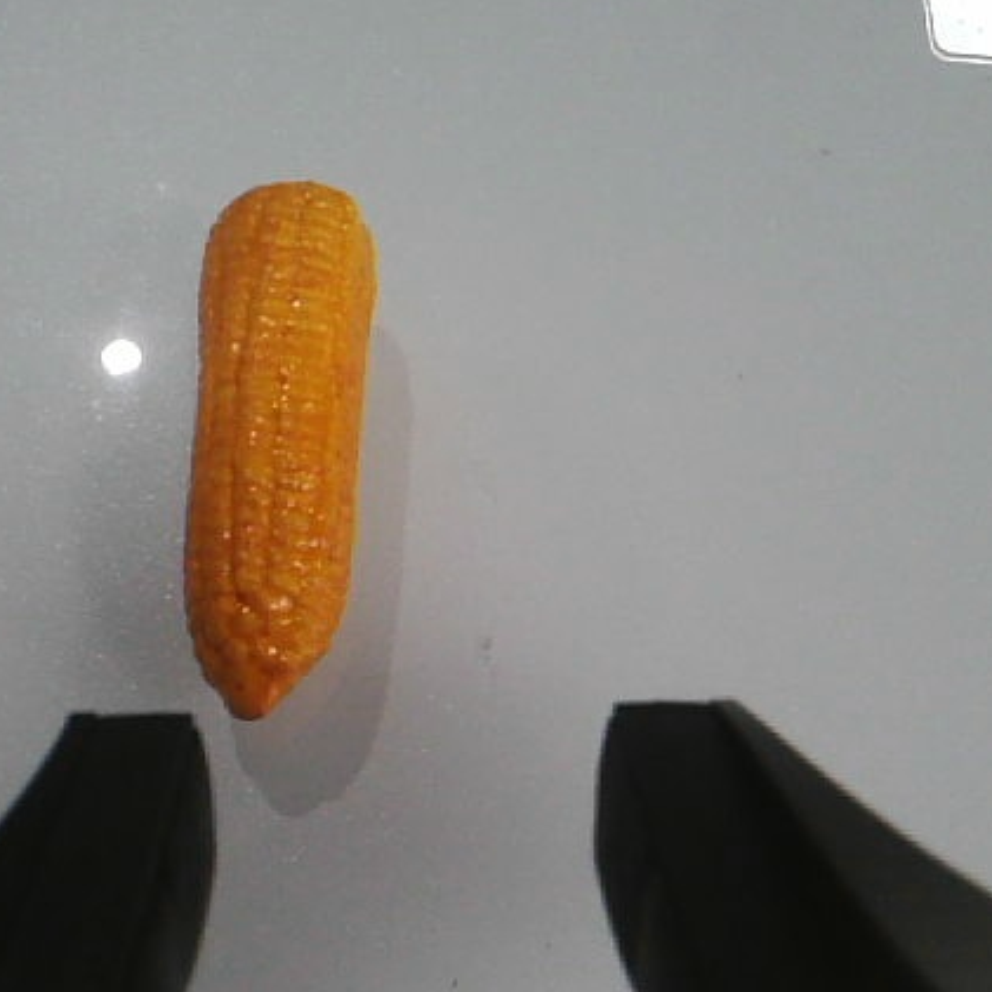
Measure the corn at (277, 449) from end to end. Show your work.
True size ≈ 13.2 cm
Edge pixels: (262, 714), (294, 182)
Size in the image = √((294 - 262)² + (714 - 182)²) = 533 px
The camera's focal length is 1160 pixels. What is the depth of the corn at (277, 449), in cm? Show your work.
Depth = focal length · true size / size in the image = 1160 · 13.2 / 533 = 28.7 cm
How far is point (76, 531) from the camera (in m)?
0.299
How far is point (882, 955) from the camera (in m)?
0.074
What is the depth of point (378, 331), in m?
0.324
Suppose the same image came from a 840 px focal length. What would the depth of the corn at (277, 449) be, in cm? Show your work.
Depth = focal length · true size / size in the image = 840 · 13.2 / 533 = 20.8 cm
